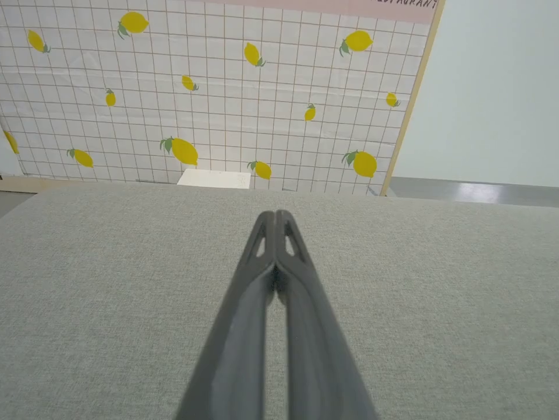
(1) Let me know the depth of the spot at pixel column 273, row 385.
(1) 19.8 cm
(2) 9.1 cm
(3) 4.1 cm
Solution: 1
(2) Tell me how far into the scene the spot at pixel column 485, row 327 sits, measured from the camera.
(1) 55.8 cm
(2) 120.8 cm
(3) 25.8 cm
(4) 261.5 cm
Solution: 3
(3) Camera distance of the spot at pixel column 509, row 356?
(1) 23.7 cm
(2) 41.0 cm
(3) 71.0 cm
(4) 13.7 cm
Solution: 1
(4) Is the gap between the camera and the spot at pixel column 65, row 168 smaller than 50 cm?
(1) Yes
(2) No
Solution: 2
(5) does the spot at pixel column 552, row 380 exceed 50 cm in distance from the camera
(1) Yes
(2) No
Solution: 2
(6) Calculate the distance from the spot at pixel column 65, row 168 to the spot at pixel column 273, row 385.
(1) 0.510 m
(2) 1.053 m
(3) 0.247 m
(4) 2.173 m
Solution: 2
